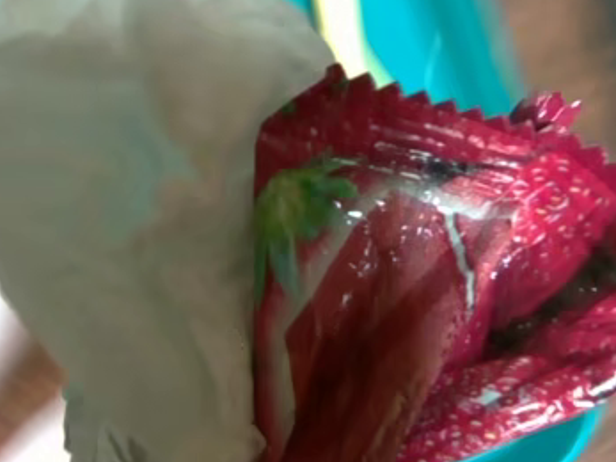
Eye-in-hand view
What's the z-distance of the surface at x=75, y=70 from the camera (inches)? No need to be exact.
6 inches

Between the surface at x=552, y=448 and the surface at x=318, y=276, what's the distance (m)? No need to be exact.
0.21 metres

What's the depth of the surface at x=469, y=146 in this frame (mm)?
86 millimetres

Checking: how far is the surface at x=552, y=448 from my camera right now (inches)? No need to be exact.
10 inches

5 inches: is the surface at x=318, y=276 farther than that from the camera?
no

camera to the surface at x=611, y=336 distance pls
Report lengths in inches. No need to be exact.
3 inches

